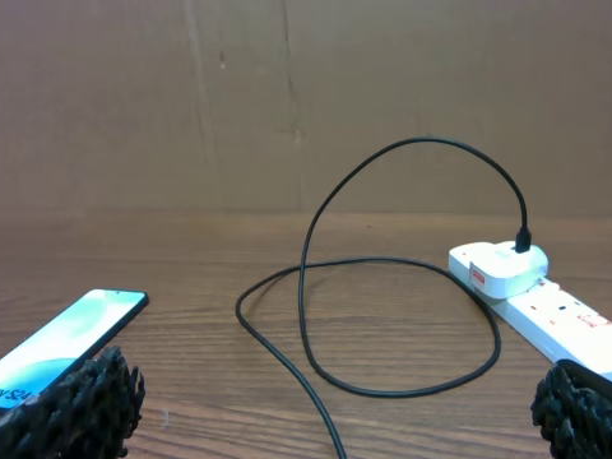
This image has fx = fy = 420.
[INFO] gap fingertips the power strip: 31.6 centimetres
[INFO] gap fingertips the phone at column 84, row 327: 40.9 centimetres
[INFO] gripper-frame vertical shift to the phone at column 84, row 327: down: 18.6 centimetres
